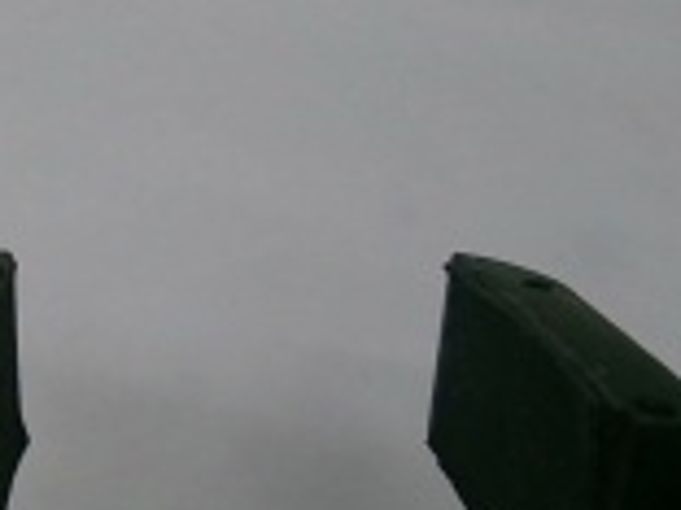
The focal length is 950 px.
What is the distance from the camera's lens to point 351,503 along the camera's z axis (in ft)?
0.471

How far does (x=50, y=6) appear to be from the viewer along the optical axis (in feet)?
0.711

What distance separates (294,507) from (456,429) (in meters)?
0.051

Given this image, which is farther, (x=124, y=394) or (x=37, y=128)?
(x=37, y=128)

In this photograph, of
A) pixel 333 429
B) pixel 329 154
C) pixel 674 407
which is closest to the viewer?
pixel 674 407

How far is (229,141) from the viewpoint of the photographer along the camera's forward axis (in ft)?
0.626

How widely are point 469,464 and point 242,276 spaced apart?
3.18 inches

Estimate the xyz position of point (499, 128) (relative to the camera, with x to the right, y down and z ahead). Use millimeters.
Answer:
(30, -25, 197)

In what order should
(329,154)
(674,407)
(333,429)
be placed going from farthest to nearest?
(329,154)
(333,429)
(674,407)

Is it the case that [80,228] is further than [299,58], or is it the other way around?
[299,58]

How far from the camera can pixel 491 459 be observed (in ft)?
0.306

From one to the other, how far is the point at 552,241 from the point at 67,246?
0.286 ft

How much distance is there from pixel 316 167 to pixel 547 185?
0.043 m

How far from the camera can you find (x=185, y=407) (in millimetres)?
152

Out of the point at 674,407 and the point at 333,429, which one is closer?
the point at 674,407

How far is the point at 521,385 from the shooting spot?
0.088 m

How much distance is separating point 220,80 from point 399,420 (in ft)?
0.287

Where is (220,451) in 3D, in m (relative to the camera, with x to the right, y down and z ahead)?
(-0.019, 0.031, 0.147)

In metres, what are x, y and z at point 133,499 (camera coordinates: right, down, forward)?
(-0.032, 0.037, 0.141)

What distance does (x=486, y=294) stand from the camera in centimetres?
9.5

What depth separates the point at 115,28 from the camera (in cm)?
21.3

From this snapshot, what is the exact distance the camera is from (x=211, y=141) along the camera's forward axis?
0.191 metres

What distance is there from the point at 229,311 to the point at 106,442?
0.105ft
